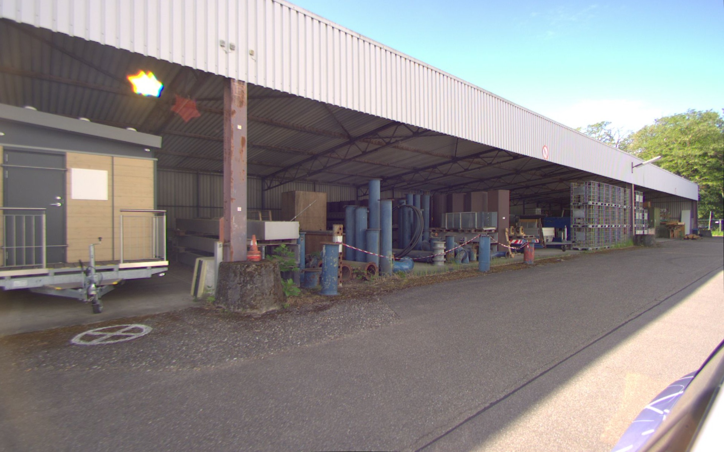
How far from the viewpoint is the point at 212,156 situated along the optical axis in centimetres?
1771

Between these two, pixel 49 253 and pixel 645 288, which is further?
pixel 645 288

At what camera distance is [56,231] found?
22.1ft

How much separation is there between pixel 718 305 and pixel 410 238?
8953 mm

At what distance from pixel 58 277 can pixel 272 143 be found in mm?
11460

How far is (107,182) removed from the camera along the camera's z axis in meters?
7.17

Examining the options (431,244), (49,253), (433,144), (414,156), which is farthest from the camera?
(414,156)

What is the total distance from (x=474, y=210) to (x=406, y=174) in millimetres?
10057

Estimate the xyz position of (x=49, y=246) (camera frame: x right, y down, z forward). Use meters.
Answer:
(-5.47, 0.43, 6.65)

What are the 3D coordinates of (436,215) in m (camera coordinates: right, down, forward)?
(3.75, -0.29, 17.79)

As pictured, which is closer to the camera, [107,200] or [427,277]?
[107,200]

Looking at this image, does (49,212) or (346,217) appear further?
(346,217)

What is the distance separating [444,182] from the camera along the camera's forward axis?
29.5m

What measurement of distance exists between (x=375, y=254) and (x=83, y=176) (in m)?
6.25

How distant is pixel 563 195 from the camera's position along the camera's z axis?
147 feet

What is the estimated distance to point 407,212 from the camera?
47.4 ft

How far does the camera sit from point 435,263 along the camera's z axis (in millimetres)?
12244

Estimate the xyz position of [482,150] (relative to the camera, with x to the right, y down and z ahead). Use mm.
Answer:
(6624, -3637, 19764)

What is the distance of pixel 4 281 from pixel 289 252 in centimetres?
459

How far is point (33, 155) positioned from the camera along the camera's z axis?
21.4 feet

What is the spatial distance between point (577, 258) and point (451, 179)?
14786 millimetres

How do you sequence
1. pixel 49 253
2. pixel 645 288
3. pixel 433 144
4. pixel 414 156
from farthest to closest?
pixel 414 156 → pixel 433 144 → pixel 645 288 → pixel 49 253

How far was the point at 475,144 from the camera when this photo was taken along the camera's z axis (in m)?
19.1
